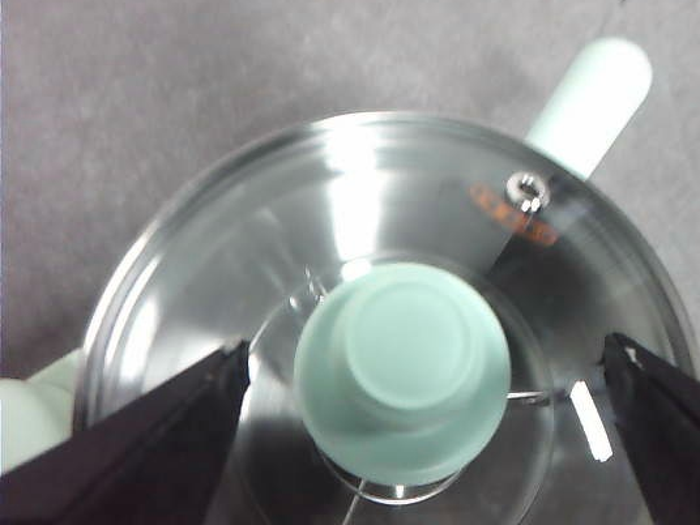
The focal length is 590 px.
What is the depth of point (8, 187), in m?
0.318
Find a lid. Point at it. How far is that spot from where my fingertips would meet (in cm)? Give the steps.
Where the fingertips would meet: at (432, 354), depth ~ 12.3 cm
Lid: at (334, 199), depth ~ 18.0 cm
Forward = object depth - fingertip depth = 18.0 - 12.3 = 5.7 cm
Right of the fingertips ~ -2.9 cm
Down from the fingertips ~ -3.4 cm
Total distance = sqrt(forward**2 + right**2 + down**2) = sqrt(5.7**2 + (-2.9)**2 + (-3.4)**2) = 7.2 cm
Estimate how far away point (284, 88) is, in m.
0.355
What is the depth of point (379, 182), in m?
0.182
